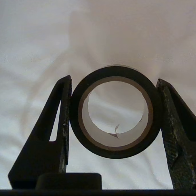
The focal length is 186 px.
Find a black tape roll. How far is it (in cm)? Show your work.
Position in the image: (114, 150)
Edges: (113, 158), (117, 65)
Size in the image = sqrt((117 - 113)^2 + (158 - 65)^2) = 93 px
Real size ≈ 5.8 cm
Distance = focal length * real size / size in the image = 186 * 5.8 / 93 = 11.6 cm
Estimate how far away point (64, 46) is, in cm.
16.3
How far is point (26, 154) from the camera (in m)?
0.076
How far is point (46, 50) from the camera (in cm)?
16.8
